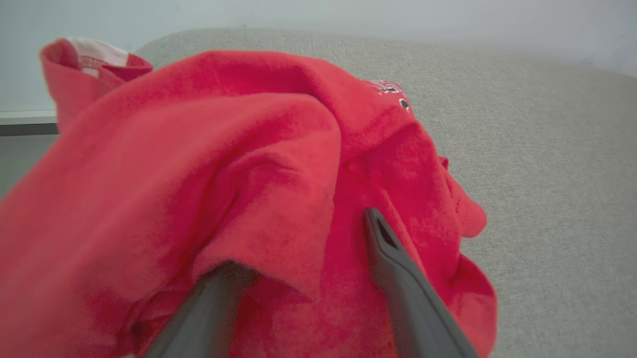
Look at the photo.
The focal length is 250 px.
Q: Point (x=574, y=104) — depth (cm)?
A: ~23.1cm
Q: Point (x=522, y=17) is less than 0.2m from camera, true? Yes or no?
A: No
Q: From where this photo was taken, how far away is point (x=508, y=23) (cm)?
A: ~33.4cm
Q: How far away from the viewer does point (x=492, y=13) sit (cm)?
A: ~32.2cm
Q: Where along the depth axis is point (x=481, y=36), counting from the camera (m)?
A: ~0.352m
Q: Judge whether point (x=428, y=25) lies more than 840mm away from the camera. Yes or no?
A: No
